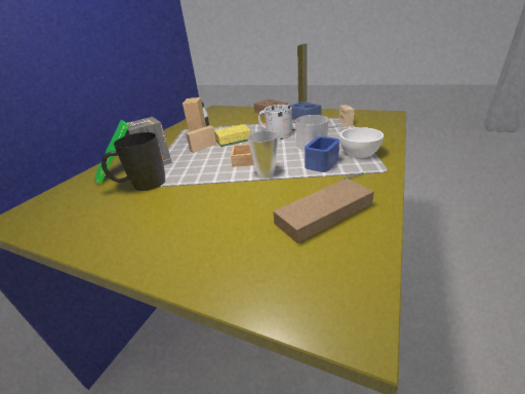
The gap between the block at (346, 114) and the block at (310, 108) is 8.2 cm.
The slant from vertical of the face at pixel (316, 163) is 0°.
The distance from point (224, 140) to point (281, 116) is 18.4 cm.
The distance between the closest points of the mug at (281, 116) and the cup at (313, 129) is 4.7 cm.
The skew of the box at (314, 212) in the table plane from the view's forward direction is 61°.
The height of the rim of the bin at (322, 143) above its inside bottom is 4.4 cm.
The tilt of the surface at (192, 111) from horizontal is 90°.
